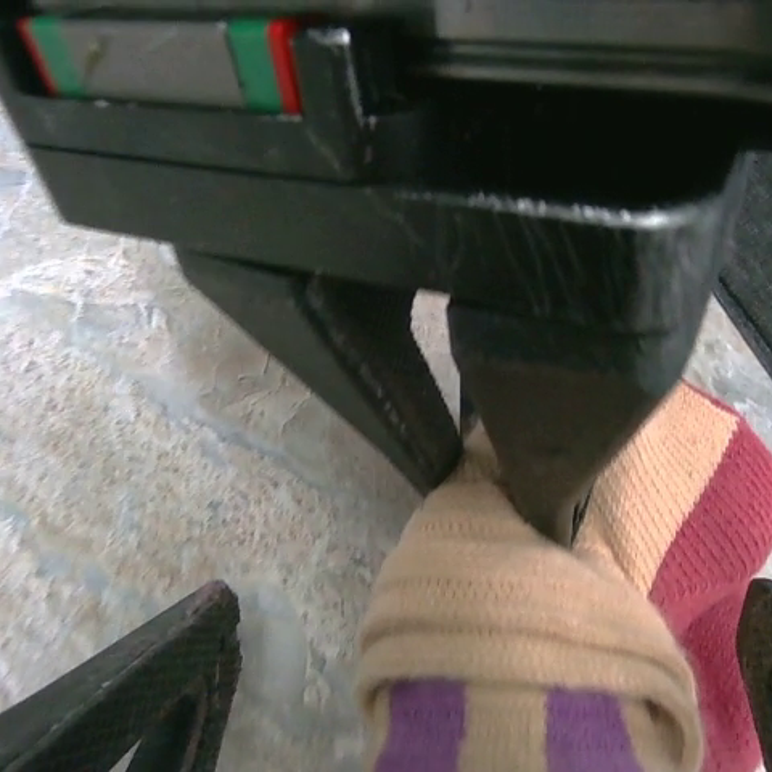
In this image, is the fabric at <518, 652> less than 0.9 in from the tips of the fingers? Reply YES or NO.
YES
